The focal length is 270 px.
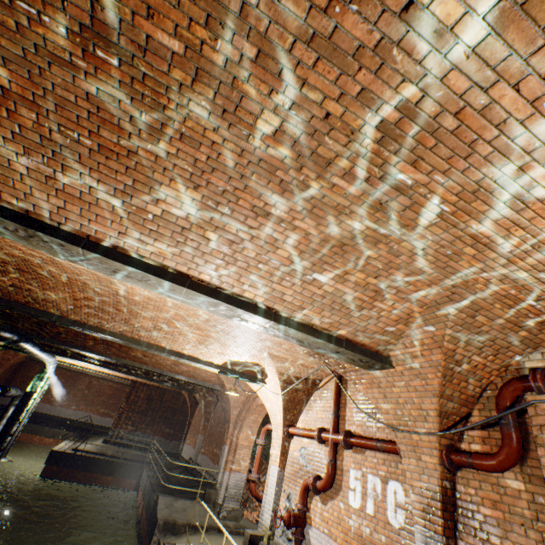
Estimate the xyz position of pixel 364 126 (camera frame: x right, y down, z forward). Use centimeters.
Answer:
(61, -97, 181)

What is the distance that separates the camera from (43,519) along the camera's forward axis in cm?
1377

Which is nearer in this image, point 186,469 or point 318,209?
point 318,209

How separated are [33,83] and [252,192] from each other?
1779 mm

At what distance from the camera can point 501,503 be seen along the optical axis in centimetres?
351

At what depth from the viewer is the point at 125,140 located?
2262 mm

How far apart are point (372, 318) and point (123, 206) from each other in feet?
11.0

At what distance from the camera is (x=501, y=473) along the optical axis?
3.63 m

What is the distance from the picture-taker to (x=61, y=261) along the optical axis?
15.4 feet

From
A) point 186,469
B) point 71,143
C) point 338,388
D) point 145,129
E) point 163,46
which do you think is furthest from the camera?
point 186,469

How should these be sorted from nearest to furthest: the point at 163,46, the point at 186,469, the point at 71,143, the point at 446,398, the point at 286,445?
the point at 163,46 → the point at 71,143 → the point at 446,398 → the point at 286,445 → the point at 186,469

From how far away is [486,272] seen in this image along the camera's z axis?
9.11ft

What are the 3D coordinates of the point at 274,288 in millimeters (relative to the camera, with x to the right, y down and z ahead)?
(28, 204, 3527)

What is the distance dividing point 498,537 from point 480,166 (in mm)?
4558

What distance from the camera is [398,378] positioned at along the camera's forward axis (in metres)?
4.53

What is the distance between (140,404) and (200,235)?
20771 millimetres

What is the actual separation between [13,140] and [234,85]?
2131 mm

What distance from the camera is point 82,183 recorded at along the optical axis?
265 centimetres

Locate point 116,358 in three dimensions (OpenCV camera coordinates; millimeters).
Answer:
(-6487, 3553, 11312)

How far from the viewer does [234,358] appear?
25.5 ft

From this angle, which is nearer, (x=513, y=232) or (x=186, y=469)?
(x=513, y=232)

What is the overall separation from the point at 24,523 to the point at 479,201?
2209 cm
